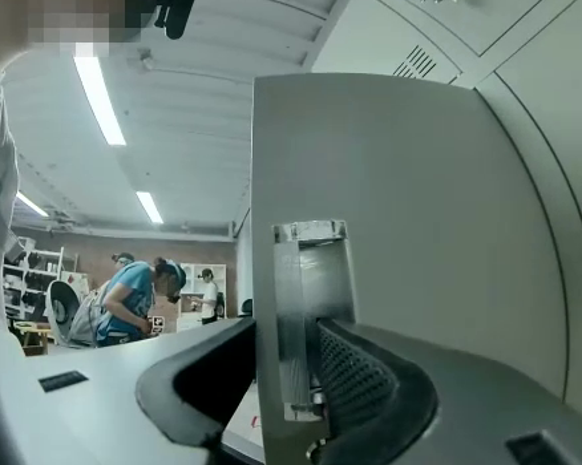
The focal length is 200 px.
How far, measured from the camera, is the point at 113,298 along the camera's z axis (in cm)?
79.8

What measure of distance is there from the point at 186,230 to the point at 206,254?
0.73 meters

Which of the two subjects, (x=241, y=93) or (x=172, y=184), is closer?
(x=241, y=93)

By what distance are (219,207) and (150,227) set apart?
185.1 centimetres

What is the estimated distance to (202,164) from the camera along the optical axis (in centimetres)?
252.4

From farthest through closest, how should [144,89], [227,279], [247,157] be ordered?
1. [227,279]
2. [247,157]
3. [144,89]

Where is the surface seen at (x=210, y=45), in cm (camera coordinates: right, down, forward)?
(-61.0, -143.0, 111.4)

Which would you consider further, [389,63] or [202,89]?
[202,89]

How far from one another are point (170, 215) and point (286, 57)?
3876mm

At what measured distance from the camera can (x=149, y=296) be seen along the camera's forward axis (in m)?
1.02

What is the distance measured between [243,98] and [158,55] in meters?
0.85

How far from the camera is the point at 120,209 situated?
3280mm

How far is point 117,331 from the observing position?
768 millimetres

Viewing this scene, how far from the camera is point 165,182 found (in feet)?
9.14

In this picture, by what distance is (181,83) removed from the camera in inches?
53.89

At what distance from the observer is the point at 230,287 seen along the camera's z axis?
449.3cm

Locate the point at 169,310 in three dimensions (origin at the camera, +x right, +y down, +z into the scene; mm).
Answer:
(-2627, 1727, 3837)

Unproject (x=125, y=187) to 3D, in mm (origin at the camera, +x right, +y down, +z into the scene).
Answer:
(-2698, -700, 2653)

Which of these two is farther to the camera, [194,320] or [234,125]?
[194,320]

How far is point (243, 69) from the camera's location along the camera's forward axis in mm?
1371

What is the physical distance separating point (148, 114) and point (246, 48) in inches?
48.08

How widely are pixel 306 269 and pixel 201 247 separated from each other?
489.5 centimetres

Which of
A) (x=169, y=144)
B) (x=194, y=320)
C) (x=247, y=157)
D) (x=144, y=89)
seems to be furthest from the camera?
(x=194, y=320)
